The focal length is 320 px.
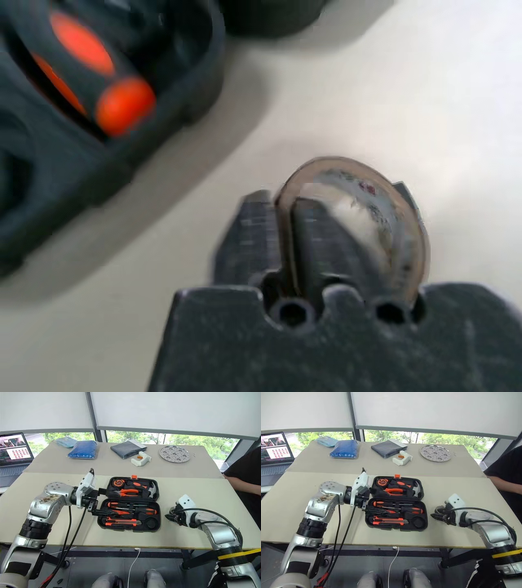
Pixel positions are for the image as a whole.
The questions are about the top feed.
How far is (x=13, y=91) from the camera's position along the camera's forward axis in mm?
104

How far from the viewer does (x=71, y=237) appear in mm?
110

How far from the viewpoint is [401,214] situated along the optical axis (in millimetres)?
109

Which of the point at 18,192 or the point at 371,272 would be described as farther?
the point at 18,192

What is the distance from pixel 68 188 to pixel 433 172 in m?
0.119

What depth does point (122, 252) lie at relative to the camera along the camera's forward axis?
107mm

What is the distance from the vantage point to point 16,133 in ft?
0.334

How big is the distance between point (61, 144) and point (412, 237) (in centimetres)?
11.6

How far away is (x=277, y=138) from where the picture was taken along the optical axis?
12.1 centimetres

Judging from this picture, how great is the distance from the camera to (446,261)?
10.1 centimetres

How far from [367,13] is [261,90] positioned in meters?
0.063

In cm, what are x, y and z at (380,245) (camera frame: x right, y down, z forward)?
(4.4, 1.8, 11.9)

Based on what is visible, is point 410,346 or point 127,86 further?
point 127,86

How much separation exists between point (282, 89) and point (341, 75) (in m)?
0.025

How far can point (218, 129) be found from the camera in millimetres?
125

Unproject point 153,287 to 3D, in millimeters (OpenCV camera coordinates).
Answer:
(-34, 29, 102)

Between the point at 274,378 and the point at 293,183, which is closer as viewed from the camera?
the point at 274,378
